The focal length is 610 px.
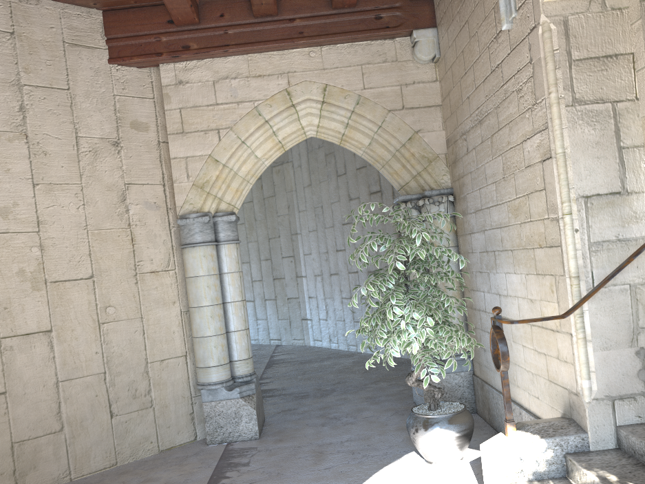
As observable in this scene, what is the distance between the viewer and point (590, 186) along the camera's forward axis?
8.94 feet

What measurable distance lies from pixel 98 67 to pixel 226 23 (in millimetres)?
1001

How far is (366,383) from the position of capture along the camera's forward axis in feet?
20.4

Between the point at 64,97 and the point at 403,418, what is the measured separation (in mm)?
3447

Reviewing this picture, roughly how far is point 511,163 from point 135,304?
2.84 m

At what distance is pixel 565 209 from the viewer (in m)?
2.73

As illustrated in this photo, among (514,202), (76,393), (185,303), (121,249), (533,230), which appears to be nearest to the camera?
(533,230)

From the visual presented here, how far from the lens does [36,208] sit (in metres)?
4.13

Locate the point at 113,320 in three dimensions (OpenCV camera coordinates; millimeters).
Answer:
(-1519, 570, 4401)

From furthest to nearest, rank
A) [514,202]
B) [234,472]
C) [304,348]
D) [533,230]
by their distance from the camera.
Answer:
[304,348], [234,472], [514,202], [533,230]

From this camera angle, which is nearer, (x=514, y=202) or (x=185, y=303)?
(x=514, y=202)

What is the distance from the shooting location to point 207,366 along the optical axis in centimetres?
460

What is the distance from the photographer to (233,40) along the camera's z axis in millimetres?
4626

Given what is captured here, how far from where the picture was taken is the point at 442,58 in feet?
15.1

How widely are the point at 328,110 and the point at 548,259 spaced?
7.75 feet

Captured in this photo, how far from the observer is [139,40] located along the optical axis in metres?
4.60

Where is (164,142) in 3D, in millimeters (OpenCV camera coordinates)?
(-1244, -780, 4844)

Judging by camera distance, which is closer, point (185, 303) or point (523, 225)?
point (523, 225)

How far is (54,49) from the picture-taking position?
4338mm

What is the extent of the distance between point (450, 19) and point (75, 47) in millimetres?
2665

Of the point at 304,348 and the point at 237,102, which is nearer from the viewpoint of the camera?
the point at 237,102

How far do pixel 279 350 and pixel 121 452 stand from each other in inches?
205

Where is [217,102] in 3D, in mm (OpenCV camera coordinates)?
(-809, -1066, 4728)
